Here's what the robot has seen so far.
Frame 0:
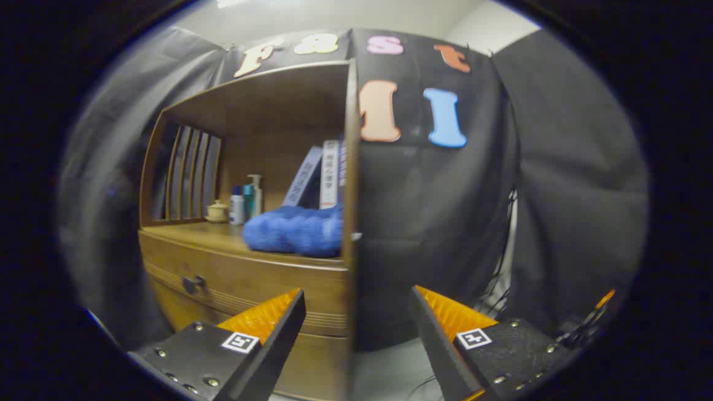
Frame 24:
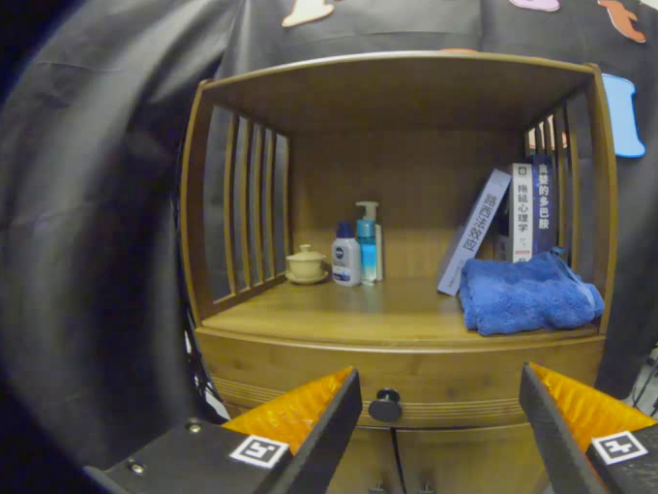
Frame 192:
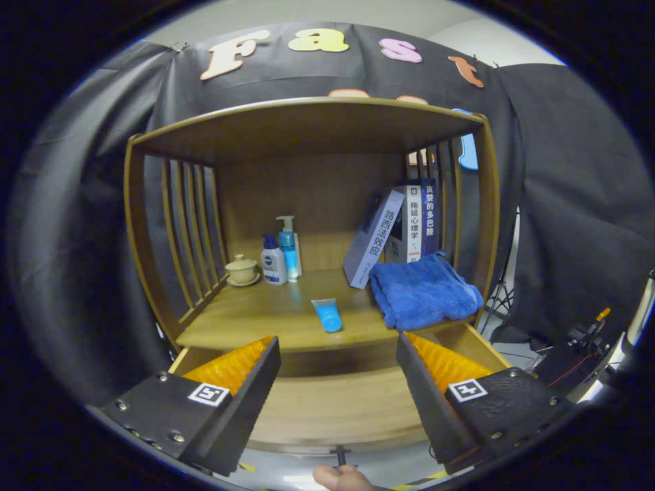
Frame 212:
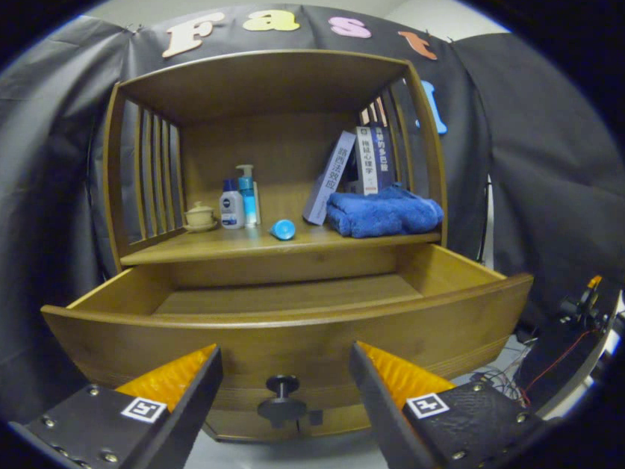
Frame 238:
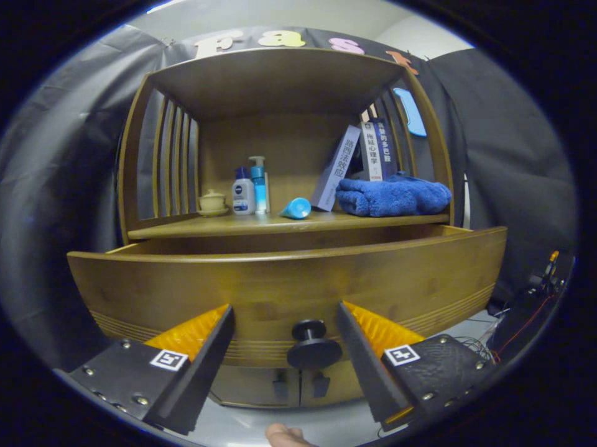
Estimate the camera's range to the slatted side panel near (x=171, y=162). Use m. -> about 0.382m
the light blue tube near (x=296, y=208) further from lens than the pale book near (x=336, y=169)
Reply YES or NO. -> NO
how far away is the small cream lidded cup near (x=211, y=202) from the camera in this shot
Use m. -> about 0.493m
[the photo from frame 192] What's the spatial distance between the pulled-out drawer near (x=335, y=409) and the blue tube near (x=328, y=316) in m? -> about 0.192m
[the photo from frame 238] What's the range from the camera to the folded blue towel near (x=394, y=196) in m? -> about 0.265m
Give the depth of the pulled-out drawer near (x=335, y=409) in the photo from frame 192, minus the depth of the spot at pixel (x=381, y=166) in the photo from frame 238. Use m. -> -0.169m
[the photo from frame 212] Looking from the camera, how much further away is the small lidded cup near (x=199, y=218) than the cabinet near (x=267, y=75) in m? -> about 0.172m
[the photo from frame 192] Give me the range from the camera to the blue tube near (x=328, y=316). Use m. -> about 0.335m
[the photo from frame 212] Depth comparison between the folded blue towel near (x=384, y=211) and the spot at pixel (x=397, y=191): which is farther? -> the spot at pixel (x=397, y=191)
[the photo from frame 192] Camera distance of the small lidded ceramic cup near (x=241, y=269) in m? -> about 0.520m
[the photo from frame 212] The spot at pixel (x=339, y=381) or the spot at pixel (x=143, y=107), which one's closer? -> the spot at pixel (x=339, y=381)
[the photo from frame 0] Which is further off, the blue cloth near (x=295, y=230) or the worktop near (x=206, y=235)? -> the worktop
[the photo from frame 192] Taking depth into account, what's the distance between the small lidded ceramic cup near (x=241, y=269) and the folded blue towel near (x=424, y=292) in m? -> about 0.414m
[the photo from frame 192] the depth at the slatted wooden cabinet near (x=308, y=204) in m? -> about 0.602m
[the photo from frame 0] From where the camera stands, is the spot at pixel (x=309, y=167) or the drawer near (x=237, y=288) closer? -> the drawer near (x=237, y=288)
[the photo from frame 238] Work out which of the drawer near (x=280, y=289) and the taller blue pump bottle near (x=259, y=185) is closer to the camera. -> the drawer
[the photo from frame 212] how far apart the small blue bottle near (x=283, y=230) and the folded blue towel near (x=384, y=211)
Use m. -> about 0.154m
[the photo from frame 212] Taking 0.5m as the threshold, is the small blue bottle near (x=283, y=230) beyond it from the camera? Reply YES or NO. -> NO
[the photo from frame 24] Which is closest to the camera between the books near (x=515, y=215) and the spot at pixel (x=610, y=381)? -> the books near (x=515, y=215)
